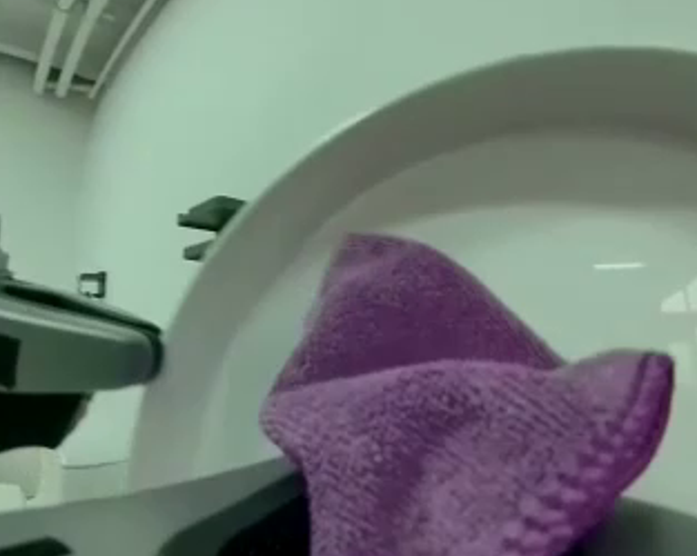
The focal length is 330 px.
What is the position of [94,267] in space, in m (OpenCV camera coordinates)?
(-1.217, -0.050, 1.418)

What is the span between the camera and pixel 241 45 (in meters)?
0.727

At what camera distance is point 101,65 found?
74.13 inches

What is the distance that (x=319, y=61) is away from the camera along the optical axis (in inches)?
21.22

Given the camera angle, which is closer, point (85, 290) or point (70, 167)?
point (85, 290)

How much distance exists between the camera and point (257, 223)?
142 millimetres

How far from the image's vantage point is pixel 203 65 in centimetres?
85.9

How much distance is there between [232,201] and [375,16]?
0.386 metres

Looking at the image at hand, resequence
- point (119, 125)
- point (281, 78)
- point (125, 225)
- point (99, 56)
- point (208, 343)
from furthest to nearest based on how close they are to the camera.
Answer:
point (99, 56)
point (119, 125)
point (125, 225)
point (281, 78)
point (208, 343)

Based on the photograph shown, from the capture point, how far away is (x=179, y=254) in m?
0.815

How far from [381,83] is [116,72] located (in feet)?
7.557

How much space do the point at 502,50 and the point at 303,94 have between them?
0.344 metres

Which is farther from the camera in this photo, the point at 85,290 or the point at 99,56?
the point at 99,56

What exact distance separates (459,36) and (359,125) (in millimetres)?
393

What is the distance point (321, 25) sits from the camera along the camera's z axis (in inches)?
21.54

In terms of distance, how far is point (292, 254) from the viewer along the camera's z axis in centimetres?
15.3

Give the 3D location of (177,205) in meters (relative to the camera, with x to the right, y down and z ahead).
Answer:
(-0.461, -0.194, 0.849)
